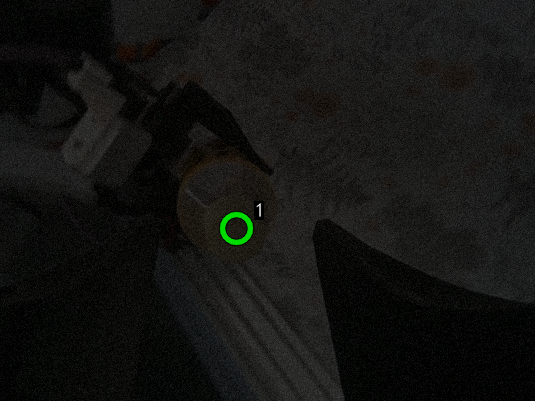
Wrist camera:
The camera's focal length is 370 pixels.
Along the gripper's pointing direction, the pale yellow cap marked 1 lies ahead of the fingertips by 1.5 cm.
